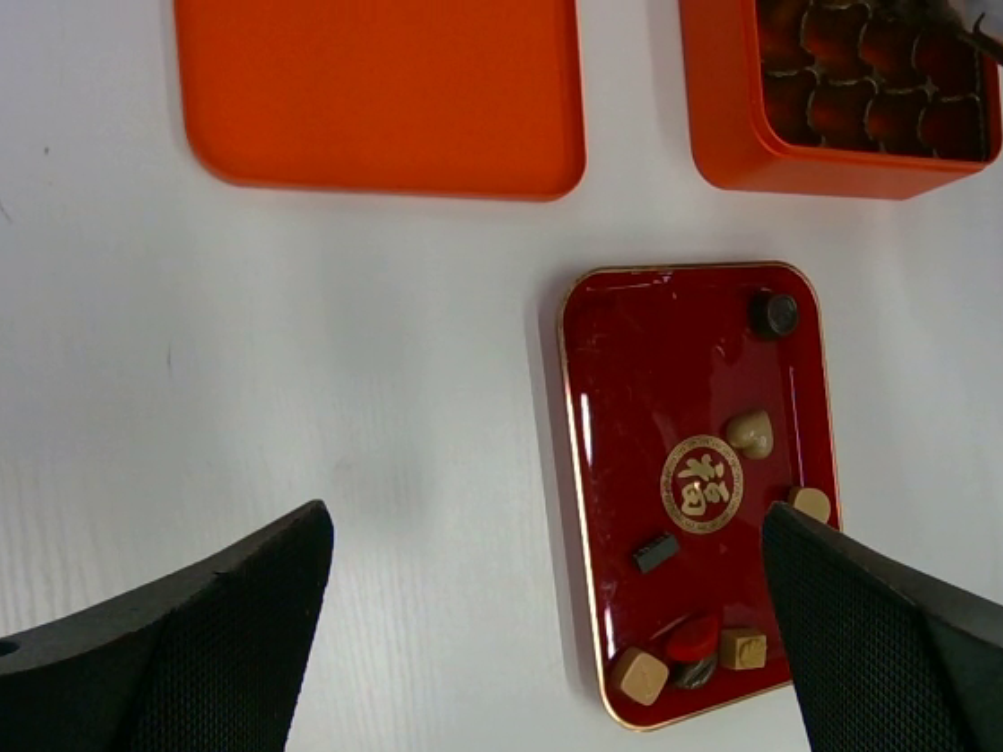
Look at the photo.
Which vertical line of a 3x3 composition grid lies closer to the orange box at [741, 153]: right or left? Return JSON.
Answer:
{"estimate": "right"}
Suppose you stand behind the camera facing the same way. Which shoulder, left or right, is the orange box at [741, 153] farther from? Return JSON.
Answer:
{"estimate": "left"}
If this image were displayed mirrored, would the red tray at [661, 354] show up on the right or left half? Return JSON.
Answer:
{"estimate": "left"}
